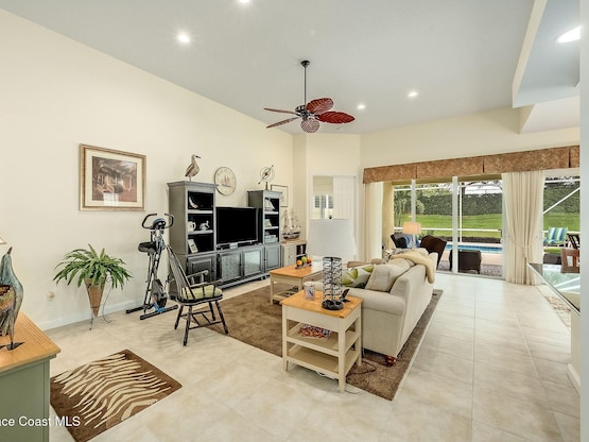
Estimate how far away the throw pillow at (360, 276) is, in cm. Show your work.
Edge pixels: (341, 275), (371, 275)
True size ≈ 29.5 cm
Apparent size = 371 - 341 = 30 px
Focal length ≈ 270 px
Depth = focal length * true size / apparent size = 270 * 29.5 / 30 = 265.5 cm
